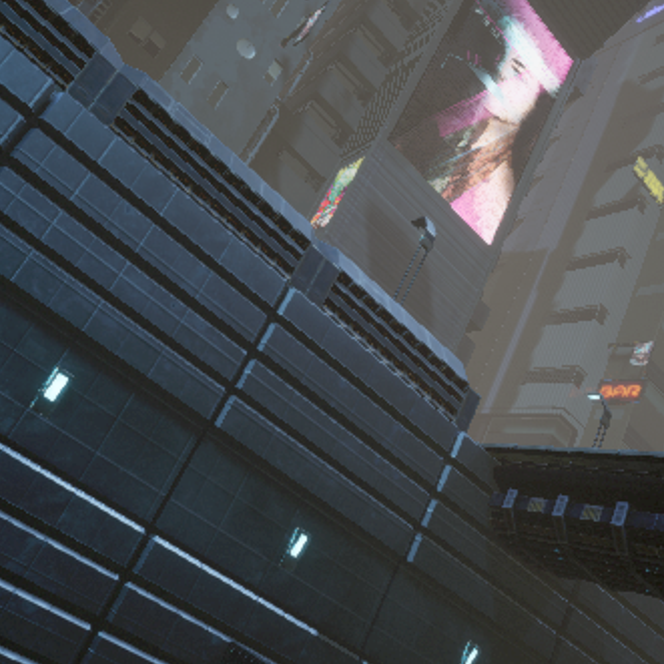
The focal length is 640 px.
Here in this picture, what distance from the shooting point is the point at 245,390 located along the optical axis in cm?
1305

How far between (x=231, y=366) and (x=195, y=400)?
3.52 feet

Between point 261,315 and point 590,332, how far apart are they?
1845 inches

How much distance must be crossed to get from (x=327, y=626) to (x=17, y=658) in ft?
21.8

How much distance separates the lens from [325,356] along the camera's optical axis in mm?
14479

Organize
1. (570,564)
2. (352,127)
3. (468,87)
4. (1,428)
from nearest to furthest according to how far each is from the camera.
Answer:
(1,428) → (570,564) → (352,127) → (468,87)

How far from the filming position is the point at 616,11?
135 feet

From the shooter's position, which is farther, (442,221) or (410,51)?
(410,51)

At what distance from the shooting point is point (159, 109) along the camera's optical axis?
13.1 m

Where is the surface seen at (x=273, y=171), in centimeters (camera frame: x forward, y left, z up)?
(3139, 304, 765)

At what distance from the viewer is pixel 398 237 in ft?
104

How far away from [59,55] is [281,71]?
1992 centimetres

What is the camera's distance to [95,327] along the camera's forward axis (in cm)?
1126

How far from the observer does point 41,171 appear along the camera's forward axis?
11.0m

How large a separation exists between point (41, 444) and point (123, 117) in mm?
6621

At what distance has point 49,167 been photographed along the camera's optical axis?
11070 mm

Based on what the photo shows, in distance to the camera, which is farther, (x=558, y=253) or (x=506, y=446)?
(x=558, y=253)

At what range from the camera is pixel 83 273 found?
11.3 m

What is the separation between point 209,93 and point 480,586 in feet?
72.7

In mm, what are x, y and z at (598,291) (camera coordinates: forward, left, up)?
(57425, -21191, 3033)

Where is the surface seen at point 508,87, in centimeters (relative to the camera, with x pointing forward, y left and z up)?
(4910, -1186, 1707)

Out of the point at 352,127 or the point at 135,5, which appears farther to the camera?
the point at 352,127

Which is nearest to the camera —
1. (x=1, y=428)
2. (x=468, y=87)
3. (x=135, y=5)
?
(x=1, y=428)
